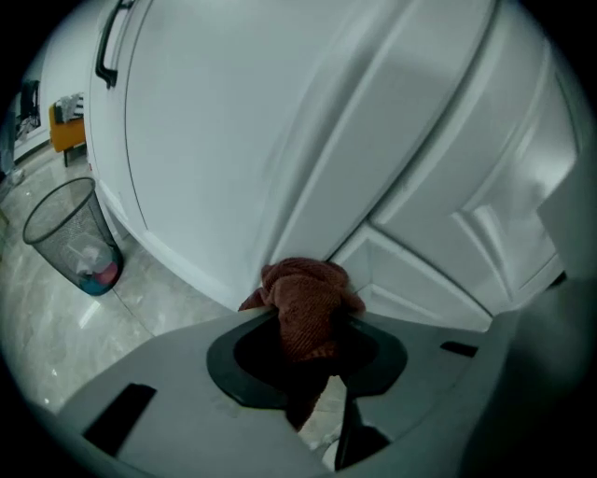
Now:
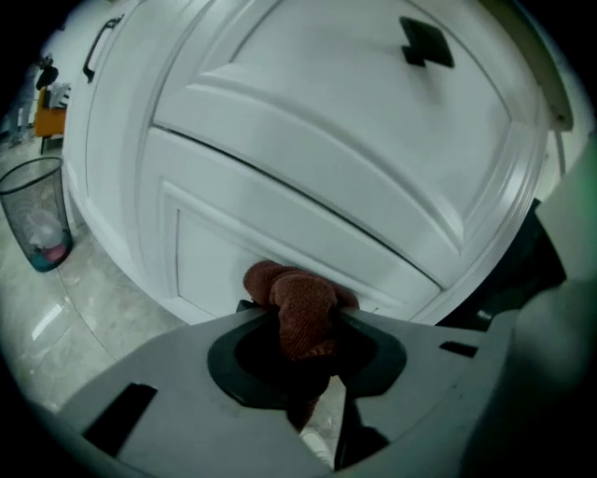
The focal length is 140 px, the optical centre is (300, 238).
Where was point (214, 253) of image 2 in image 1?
hidden
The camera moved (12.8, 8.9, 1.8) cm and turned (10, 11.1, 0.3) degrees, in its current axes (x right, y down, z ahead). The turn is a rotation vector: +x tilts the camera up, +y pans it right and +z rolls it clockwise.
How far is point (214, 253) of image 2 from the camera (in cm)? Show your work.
Same point in image 1: hidden, so can't triangulate
Depth ≈ 9.7 cm
